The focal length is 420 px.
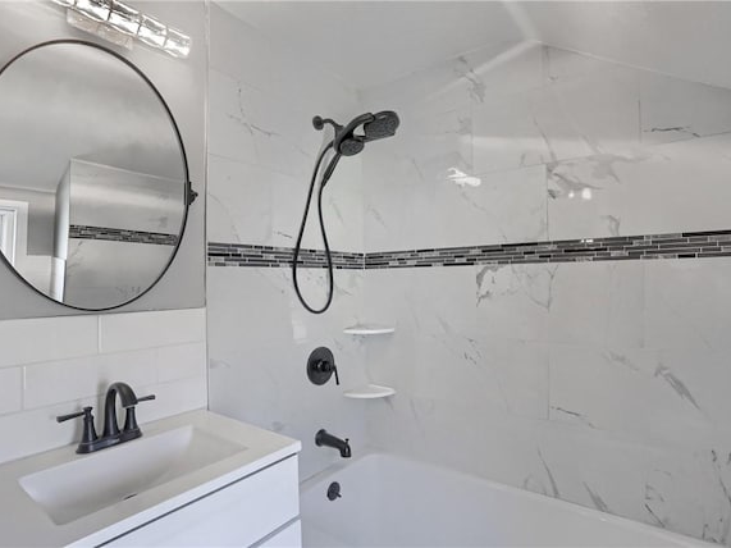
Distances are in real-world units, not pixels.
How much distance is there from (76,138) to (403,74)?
1.49m

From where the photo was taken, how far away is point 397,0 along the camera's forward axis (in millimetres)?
1532

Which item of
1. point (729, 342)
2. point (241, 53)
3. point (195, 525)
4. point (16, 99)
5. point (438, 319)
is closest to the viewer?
point (195, 525)

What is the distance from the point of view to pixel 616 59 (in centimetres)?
153

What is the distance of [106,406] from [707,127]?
2.05 m

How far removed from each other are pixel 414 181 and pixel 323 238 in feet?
1.75

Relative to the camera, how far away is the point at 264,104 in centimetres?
173

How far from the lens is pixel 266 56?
1.75 metres

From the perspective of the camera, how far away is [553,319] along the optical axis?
1680 millimetres

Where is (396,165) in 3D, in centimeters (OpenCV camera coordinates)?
(16, -55, 213)

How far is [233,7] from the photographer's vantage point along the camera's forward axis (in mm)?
1567

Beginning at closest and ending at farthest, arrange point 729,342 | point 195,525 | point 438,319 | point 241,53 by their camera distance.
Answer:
point 195,525, point 729,342, point 241,53, point 438,319

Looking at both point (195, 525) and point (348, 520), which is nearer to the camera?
point (195, 525)

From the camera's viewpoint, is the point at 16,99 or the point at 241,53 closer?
the point at 16,99

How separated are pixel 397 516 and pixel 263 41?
219 cm

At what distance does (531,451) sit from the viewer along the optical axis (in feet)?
5.71

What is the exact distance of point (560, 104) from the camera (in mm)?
1675

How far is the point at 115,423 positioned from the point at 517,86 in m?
1.90

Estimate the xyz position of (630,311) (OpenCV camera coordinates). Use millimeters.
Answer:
(959, 137, 1525)

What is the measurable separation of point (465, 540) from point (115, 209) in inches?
73.8

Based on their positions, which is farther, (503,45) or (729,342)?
(503,45)

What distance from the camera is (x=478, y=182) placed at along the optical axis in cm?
188

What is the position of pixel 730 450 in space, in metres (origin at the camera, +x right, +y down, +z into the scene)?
(1.20, 0.58, 1.38)
